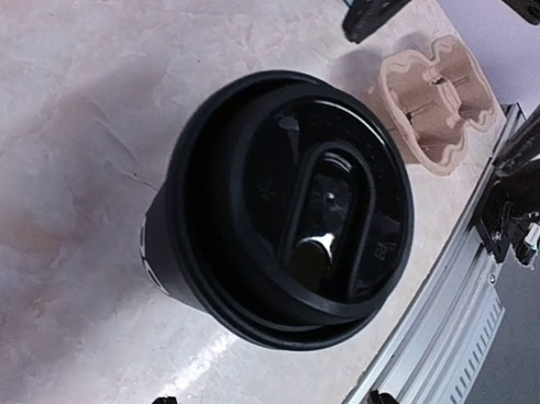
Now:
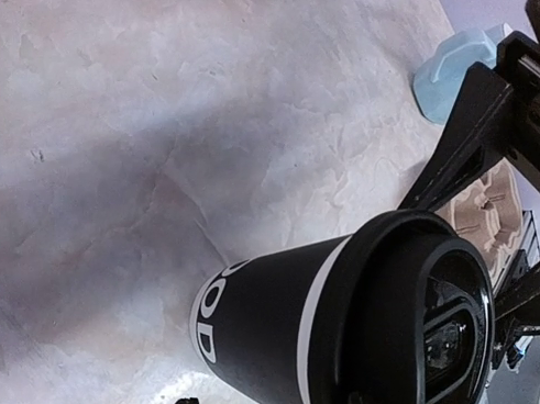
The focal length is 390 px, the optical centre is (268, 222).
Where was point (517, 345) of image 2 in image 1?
[527, 239]
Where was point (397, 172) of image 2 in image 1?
[326, 60]
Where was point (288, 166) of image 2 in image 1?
[190, 63]
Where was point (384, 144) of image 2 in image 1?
[305, 36]
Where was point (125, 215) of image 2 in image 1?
[32, 124]
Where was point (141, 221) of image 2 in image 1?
[46, 126]
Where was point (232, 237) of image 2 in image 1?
[136, 129]
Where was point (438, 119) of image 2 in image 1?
hidden
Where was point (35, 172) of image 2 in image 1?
out of view
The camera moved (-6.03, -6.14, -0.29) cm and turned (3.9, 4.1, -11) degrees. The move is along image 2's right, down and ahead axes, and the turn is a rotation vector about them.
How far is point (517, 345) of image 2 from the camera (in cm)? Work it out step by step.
Match in image 1: (527, 239)
Lens distortion: too large to triangulate
Depth ≈ 45.9 cm
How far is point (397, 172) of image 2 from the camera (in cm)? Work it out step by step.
Match in image 1: (326, 60)
Lens distortion: too large to triangulate
Depth ≈ 31.4 cm
